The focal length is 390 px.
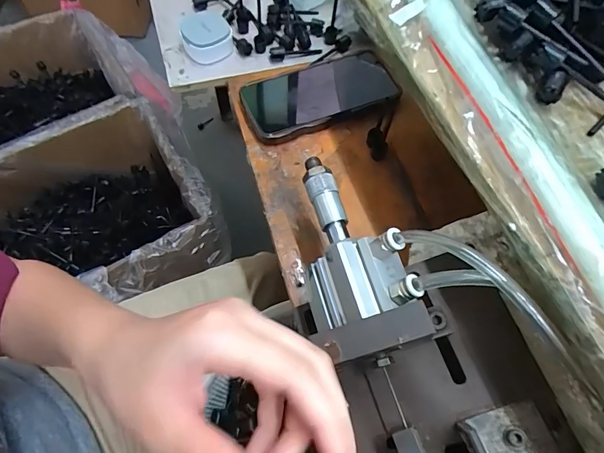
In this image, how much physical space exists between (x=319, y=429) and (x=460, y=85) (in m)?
0.220

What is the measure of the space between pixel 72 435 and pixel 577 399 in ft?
1.347

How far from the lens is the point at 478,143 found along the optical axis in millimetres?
237

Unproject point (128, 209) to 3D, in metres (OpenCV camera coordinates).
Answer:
(-0.377, -0.037, 0.827)

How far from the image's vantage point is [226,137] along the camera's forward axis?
4.189 feet

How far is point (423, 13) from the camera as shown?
278 mm

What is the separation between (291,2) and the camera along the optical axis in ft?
1.564

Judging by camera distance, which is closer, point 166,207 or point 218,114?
point 166,207

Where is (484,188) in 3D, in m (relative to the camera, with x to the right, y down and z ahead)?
(0.109, -0.023, 0.235)

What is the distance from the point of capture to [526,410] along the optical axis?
0.247 metres

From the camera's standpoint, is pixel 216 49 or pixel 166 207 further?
pixel 166 207

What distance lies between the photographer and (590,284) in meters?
0.192

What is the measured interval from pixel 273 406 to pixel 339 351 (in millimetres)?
51

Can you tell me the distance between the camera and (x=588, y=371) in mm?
200

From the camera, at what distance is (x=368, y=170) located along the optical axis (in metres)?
0.396

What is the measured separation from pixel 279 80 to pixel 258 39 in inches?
2.87

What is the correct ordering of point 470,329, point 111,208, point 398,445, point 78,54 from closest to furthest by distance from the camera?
point 398,445
point 470,329
point 111,208
point 78,54

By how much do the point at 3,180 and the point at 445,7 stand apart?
0.797 m

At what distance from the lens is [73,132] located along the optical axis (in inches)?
28.41

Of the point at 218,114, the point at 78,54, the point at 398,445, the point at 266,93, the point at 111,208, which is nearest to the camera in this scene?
the point at 398,445

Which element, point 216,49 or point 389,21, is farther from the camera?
point 216,49

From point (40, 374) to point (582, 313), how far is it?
0.457 meters

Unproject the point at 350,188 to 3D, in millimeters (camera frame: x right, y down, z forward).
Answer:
(48, -39, 390)
